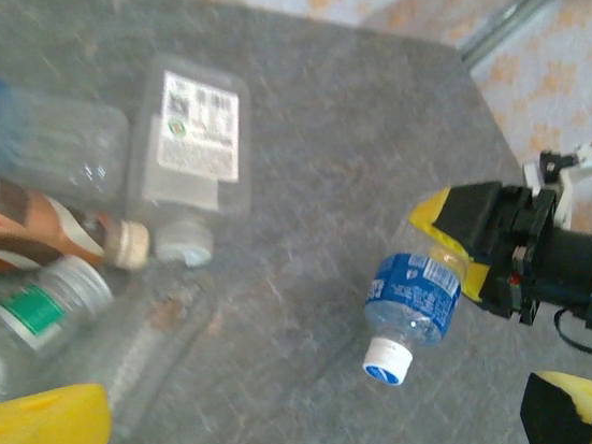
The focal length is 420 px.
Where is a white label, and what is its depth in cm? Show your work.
Location: (200, 115)
Endpoints: (161, 122), (237, 130)
Apparent span = sqrt((237 - 161)**2 + (130 - 122)**2) = 76 px
Physical span ~ 5.9 cm
Depth = focal length * physical span / apparent span = 420 * 5.9 / 76 = 32.6 cm
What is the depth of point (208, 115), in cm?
33.3
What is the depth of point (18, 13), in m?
0.34
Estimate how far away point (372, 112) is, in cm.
52.8
